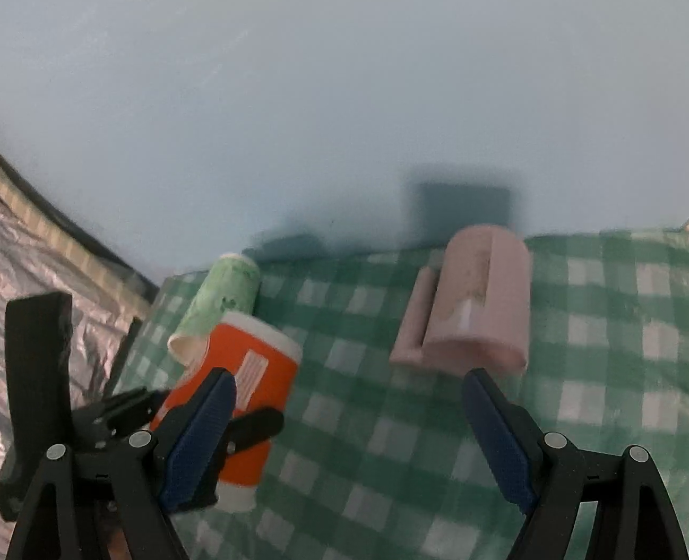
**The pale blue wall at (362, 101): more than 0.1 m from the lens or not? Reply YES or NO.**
YES

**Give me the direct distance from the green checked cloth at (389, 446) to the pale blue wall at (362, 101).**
25.7 cm

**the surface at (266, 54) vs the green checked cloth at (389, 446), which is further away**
the green checked cloth at (389, 446)

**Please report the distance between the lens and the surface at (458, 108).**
19.5 cm

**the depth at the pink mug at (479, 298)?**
18.6 cm

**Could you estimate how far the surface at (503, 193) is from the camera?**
24.2 cm

